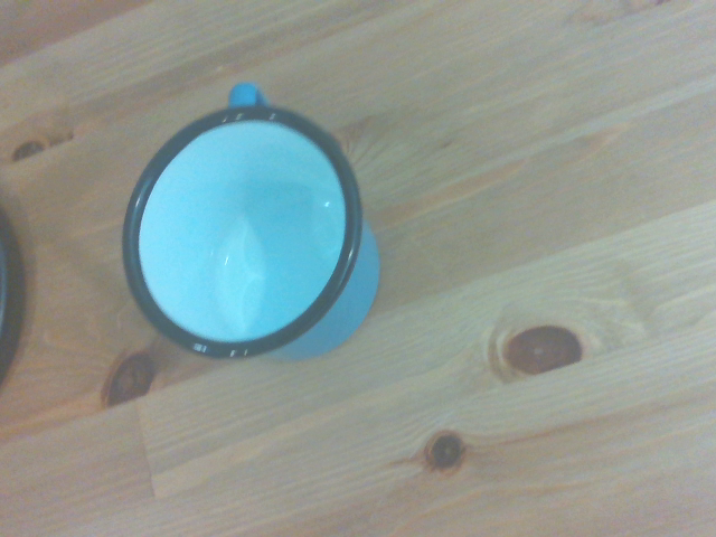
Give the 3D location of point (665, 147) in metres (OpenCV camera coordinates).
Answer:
(0.134, -0.053, 0.299)

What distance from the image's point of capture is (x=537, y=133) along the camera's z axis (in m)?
0.312

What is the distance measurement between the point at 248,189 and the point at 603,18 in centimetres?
18.1

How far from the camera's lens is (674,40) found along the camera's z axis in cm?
30.8

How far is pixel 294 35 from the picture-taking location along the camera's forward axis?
1.130 ft

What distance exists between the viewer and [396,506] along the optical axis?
291 mm

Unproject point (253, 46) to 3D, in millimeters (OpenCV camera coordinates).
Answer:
(-53, -114, 348)

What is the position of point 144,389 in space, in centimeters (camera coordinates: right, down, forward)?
(-10.1, 5.8, 32.4)

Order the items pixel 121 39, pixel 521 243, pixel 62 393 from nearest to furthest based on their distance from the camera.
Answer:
pixel 521 243
pixel 62 393
pixel 121 39

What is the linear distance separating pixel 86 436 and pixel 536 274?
8.78 inches

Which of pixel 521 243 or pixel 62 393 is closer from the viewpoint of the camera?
pixel 521 243

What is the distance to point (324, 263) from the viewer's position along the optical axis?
1.028ft

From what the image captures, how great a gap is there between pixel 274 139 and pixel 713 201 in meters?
0.186

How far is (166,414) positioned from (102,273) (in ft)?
0.258

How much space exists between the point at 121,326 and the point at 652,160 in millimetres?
258

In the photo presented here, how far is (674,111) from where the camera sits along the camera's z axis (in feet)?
0.990

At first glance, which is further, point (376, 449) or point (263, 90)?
point (263, 90)

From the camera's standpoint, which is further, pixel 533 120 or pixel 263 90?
pixel 263 90

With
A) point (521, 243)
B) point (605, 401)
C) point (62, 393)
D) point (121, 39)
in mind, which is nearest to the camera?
point (605, 401)

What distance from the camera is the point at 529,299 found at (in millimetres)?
297

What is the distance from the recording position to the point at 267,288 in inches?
12.42

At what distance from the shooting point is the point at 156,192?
0.850 feet

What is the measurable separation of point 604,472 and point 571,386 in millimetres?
36
